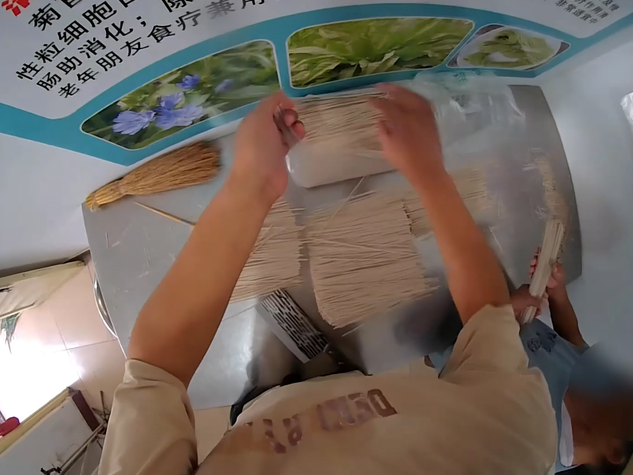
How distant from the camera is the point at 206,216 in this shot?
0.27 metres

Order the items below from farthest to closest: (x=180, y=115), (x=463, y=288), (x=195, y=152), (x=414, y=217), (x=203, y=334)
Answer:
(x=414, y=217) → (x=195, y=152) → (x=180, y=115) → (x=463, y=288) → (x=203, y=334)

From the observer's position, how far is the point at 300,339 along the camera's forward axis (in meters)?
0.66

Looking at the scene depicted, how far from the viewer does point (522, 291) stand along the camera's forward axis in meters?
0.56

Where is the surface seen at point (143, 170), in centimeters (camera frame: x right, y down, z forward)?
(-42.6, -17.3, 59.6)

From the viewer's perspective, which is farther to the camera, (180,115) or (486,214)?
(486,214)

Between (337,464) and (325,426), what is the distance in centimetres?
6.8

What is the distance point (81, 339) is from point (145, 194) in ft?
5.61

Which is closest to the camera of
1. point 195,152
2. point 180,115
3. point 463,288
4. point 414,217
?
point 463,288

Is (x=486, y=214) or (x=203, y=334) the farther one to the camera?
(x=486, y=214)

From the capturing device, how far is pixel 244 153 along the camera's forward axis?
10.45 inches

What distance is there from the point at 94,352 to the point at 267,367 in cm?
174.4

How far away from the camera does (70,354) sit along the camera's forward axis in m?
1.35

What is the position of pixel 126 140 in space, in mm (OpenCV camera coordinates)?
(-370, -200, 447)

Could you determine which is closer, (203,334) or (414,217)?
(203,334)

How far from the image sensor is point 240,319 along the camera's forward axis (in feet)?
2.27

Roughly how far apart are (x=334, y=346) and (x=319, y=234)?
0.911 feet

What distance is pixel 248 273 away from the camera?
668 mm

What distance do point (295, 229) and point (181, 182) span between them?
301 mm

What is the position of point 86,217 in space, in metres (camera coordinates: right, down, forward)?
(-0.673, -0.072, 0.633)

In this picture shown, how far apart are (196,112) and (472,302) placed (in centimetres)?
58.6

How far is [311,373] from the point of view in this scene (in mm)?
660

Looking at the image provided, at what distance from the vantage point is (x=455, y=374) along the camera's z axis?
287mm
